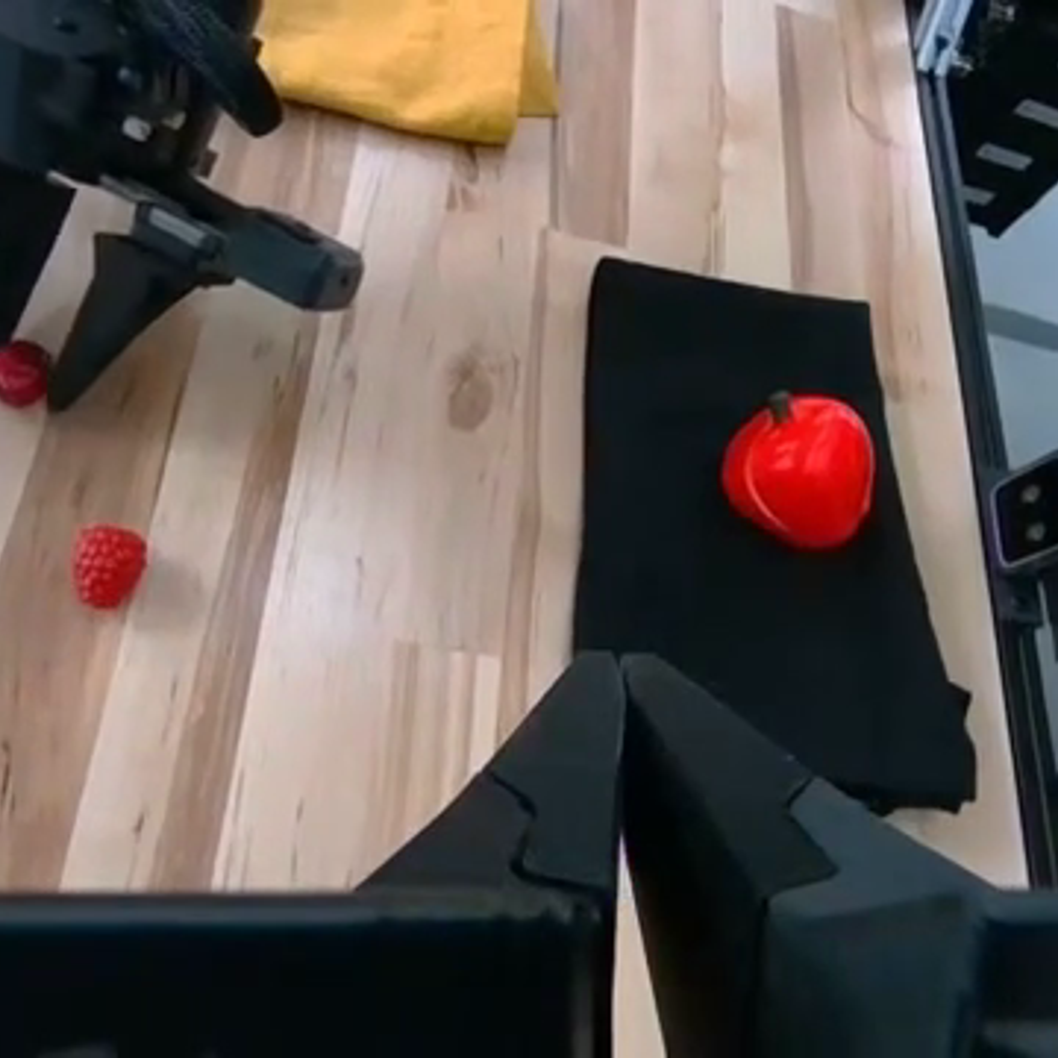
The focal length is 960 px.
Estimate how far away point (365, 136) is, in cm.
43.7
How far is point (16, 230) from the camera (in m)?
0.324
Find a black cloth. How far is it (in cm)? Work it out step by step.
Position in the image: (786, 627)
Edge pixels: (584, 526), (910, 542)
Span in the image = √((910 − 584)² + (542 − 526)²) = 326 px
Actual span ≈ 14.0 cm
Depth = focal length × actual span / span in the image = 960 × 14.0 / 326 = 41.2 cm
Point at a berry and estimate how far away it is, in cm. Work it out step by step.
Position in the image: (113, 553)
Edge pixels: (110, 527), (110, 606)
Span in the image = 606 − 527 = 79 px
Actual span ≈ 2.6 cm
Depth = focal length × actual span / span in the image = 960 × 2.6 / 79 = 31.6 cm
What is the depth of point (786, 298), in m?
0.446
